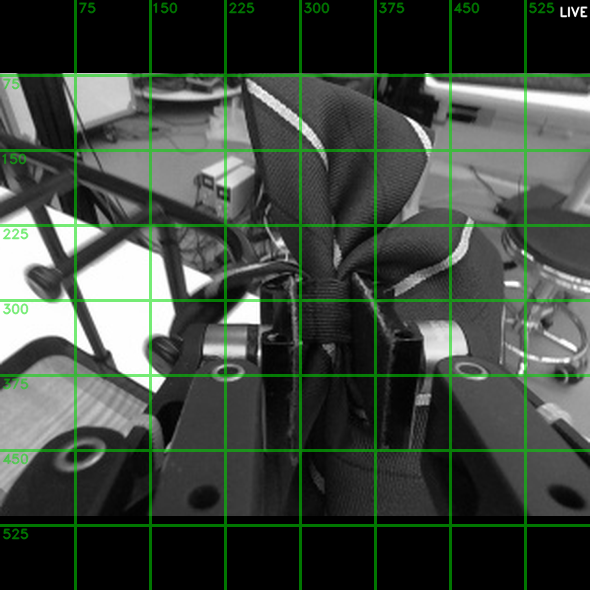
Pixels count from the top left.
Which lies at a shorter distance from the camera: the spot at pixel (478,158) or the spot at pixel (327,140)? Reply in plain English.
Between the spot at pixel (478,158) and the spot at pixel (327,140), the one more in the foreground is the spot at pixel (327,140).
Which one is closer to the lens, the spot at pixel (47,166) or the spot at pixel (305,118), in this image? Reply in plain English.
Looking at the spot at pixel (47,166) and the spot at pixel (305,118), the camera sits closer to the spot at pixel (305,118).
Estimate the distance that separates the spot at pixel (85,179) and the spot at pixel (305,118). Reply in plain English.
The distance from the spot at pixel (85,179) to the spot at pixel (305,118) is 0.10 m.
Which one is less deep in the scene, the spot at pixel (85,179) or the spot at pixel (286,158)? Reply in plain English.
Weighing the spot at pixel (85,179) against the spot at pixel (286,158) for camera distance, the nearer is the spot at pixel (286,158).
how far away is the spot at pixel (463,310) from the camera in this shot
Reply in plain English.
Measured from the camera, the spot at pixel (463,310) is 0.11 m away.
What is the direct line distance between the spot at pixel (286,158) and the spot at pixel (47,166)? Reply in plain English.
The straight-line distance between the spot at pixel (286,158) and the spot at pixel (47,166) is 0.12 m.
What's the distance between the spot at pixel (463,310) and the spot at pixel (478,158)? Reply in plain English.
distance from the spot at pixel (463,310) to the spot at pixel (478,158) is roughly 1.70 m
